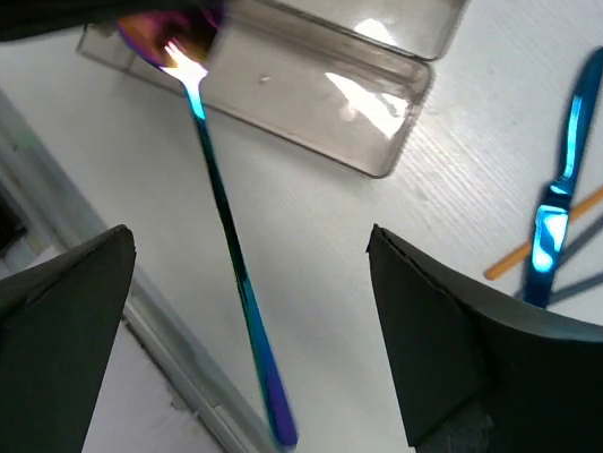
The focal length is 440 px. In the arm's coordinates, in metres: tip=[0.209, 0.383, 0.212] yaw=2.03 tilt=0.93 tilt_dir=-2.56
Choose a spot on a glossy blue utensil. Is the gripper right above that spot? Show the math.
Glossy blue utensil: at (164, 39)
Going straight down, the gripper lands at: (304, 218)
Error right in the image ≈ -0.028 m
Error up in the image ≈ 0.067 m
Image right, in the arm's axes = (cos(yaw), sin(yaw)) = (cos(2.03), sin(2.03)) = (-0.443, 0.896)
Image up, in the arm's axes = (-sin(yaw), cos(yaw)) = (-0.896, -0.443)
Move = error right × image right + error up × image up = -0.028 × (-0.443, 0.896) + 0.067 × (-0.896, -0.443) = (-0.048, -0.055) m
New position = tip + move = (0.209, 0.383) + (-0.048, -0.055) = (0.161, 0.328) m
Length of the move = √((-0.048)² + (-0.055)²) = 0.073 m
Lined up (within 0.02 m)? 0.073 ≥ 0.02, so no
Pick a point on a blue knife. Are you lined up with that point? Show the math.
Blue knife: at (552, 215)
Going straight down, the gripper lands at: (304, 218)
Error right in the image ≈ 0.177 m
Error up in the image ≈ 0.004 m
Image right, in the arm's axes = (cos(yaw), sin(yaw)) = (cos(2.03), sin(2.03)) = (-0.443, 0.896)
Image up, in the arm's axes = (-sin(yaw), cos(yaw)) = (-0.896, -0.443)
Move = error right × image right + error up × image up = 0.177 × (-0.443, 0.896) + 0.004 × (-0.896, -0.443) = (-0.082, 0.157) m
New position = tip + move = (0.209, 0.383) + (-0.082, 0.157) = (0.127, 0.540) m
Length of the move = √((-0.082)² + 0.157²) = 0.177 m
Lined up (within 0.02 m)? 0.177 ≥ 0.02, so no
